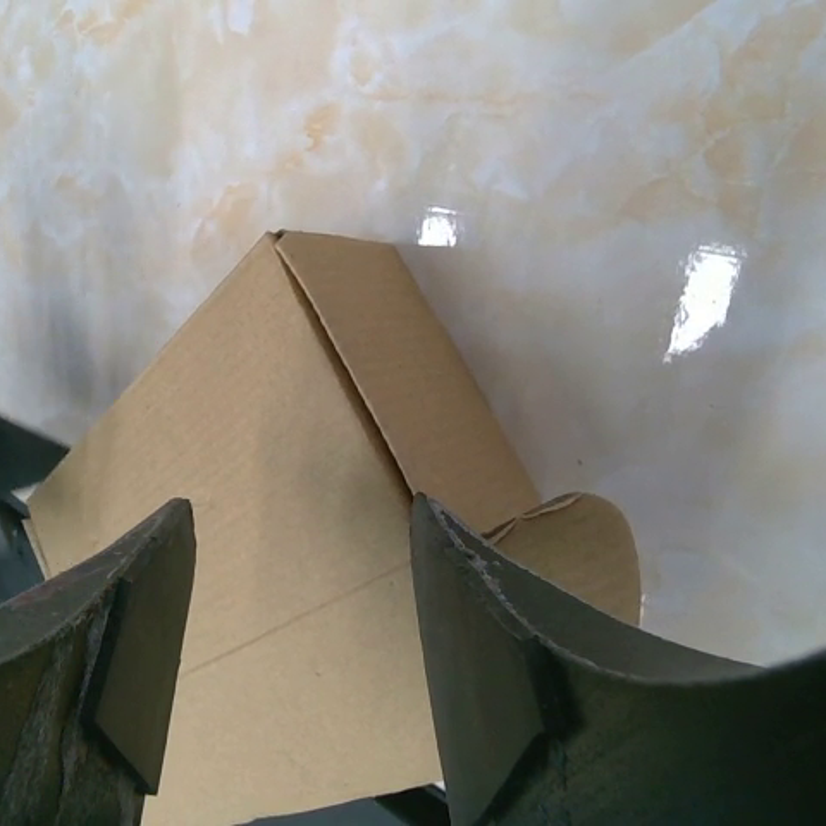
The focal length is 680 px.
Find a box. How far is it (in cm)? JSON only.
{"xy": [314, 396], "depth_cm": 16.6}
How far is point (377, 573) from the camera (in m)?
0.16
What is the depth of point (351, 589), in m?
0.17
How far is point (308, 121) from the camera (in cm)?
22.2
